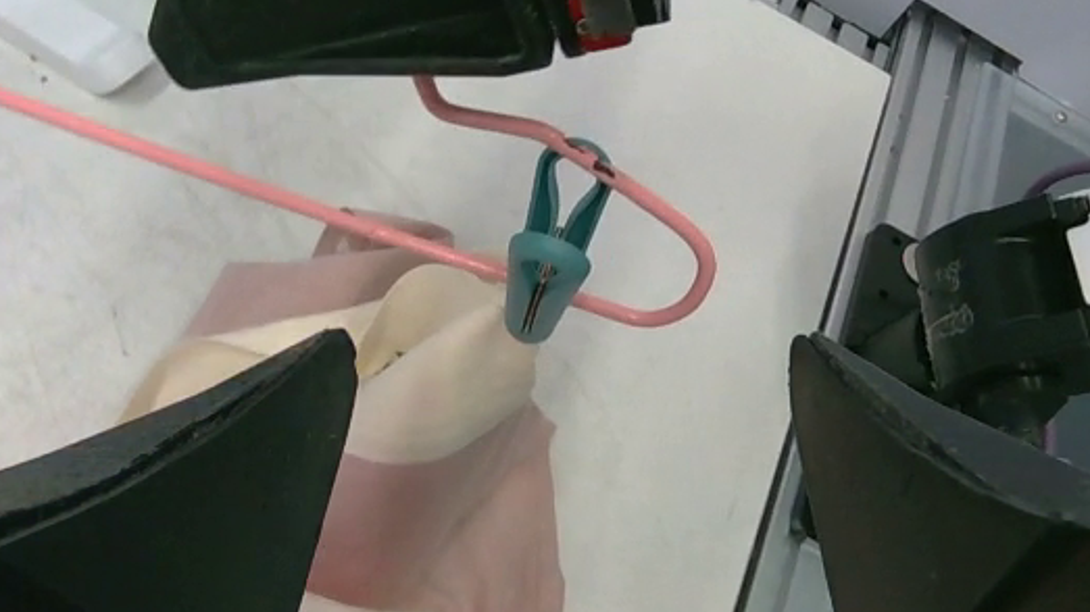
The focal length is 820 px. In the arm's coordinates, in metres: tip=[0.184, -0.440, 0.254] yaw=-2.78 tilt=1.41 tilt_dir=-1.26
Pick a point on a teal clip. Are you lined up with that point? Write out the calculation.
Teal clip: at (549, 255)
Going straight down, the gripper lands at: (430, 554)
Gap right in the image ≈ -0.002 m
Gap up in the image ≈ 0.029 m
Image right, in the arm's axes = (cos(yaw), sin(yaw)) = (cos(-2.78), sin(-2.78)) = (-0.935, -0.354)
Image up, in the arm's axes = (-sin(yaw), cos(yaw)) = (0.354, -0.935)
Move = gap right * image right + gap up * image up = -0.002 * (-0.935, -0.354) + 0.029 * (0.354, -0.935) = (0.012, -0.026) m
Goal = tip + move = (0.184, -0.440) + (0.012, -0.026) = (0.196, -0.466) m
Length of the move = sqrt(0.012^2 + (-0.026)^2) = 0.029 m
Lined up (within 0.02 m)? 0.029 >= 0.02, so no
